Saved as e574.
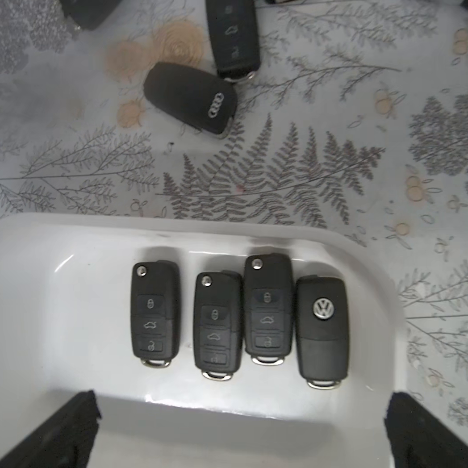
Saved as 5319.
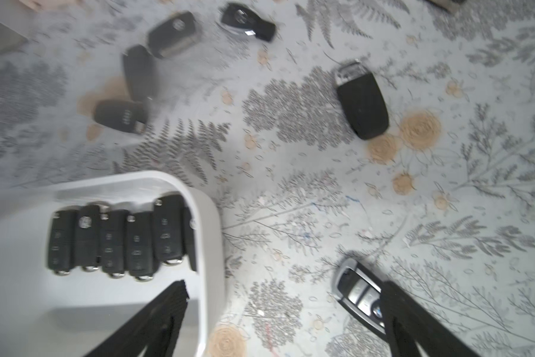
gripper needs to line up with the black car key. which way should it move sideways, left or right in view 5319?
Left

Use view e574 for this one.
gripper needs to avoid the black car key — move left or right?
Right

